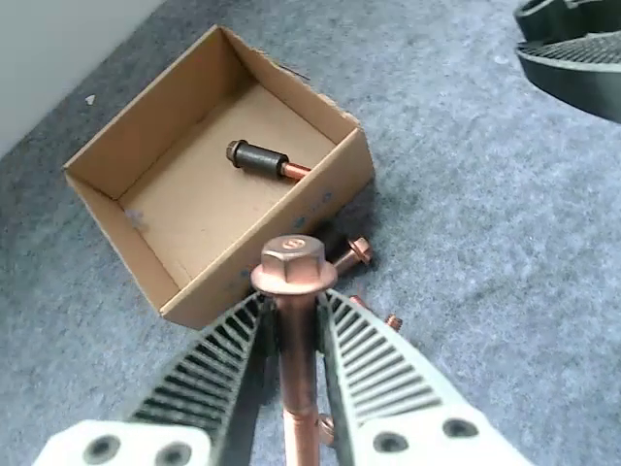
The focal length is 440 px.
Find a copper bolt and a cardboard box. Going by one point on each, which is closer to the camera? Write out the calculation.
Copper bolt: pixel (294, 271), depth ≈ 10.8 cm
Cardboard box: pixel (188, 220), depth ≈ 31.9 cm
Comparison: 10.8 < 31.9
Answer: copper bolt
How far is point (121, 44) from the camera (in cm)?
42.5
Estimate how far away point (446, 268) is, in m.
0.252
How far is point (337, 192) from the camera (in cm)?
26.7
